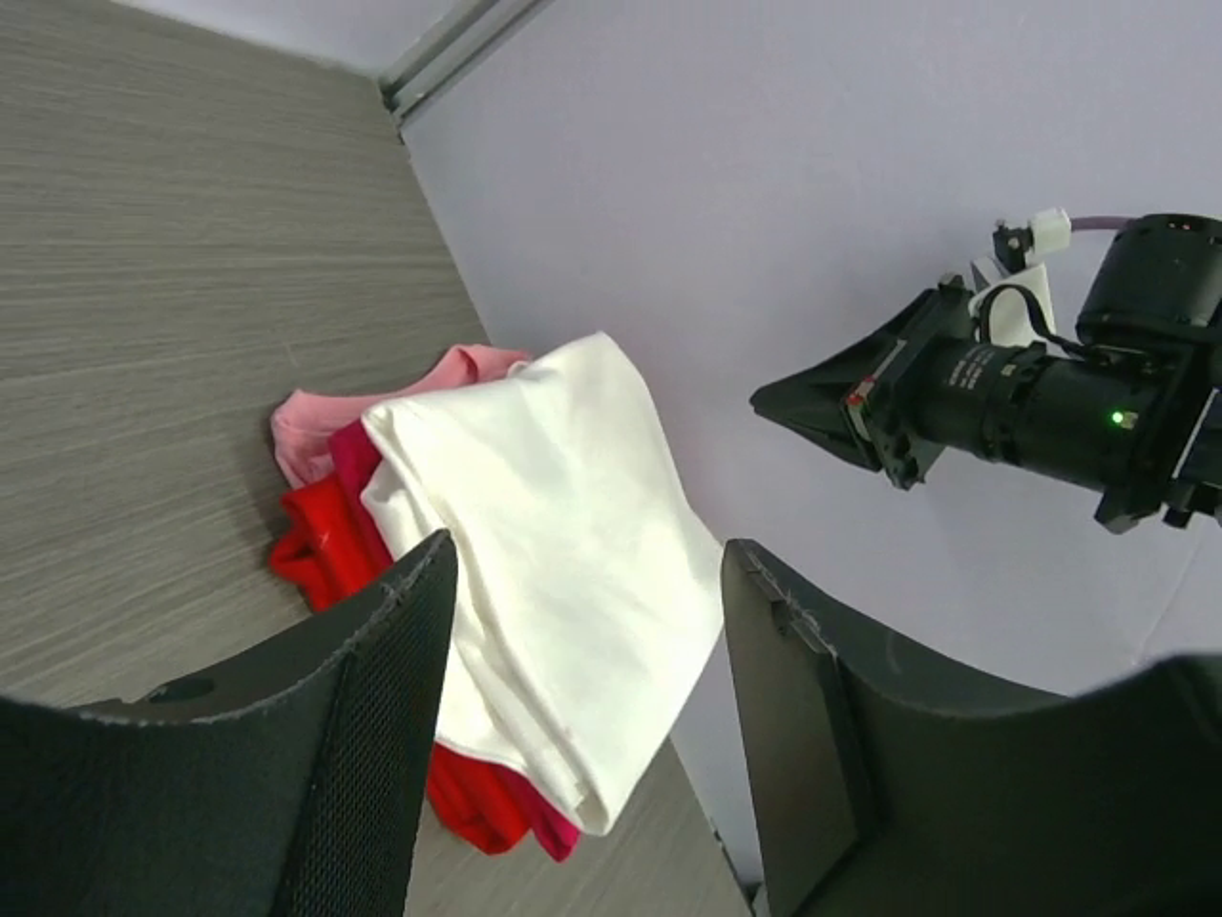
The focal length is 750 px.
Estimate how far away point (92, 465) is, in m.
0.299
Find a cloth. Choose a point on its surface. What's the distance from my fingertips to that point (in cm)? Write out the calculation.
Where the fingertips would meet: at (595, 554), depth ≈ 14.9 cm
Cloth: at (587, 612), depth ≈ 38.4 cm
Ahead = object depth - fingertip depth = 38.4 - 14.9 = 23.5 cm
Right of the fingertips ≈ -1.0 cm
Down from the fingertips ≈ 5.8 cm
Distance = √(ahead² + right² + down²) = √(23.5² + (-1.0)² + 5.8²) = 24.2 cm
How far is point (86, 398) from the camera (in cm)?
30.6
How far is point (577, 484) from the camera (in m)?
0.448
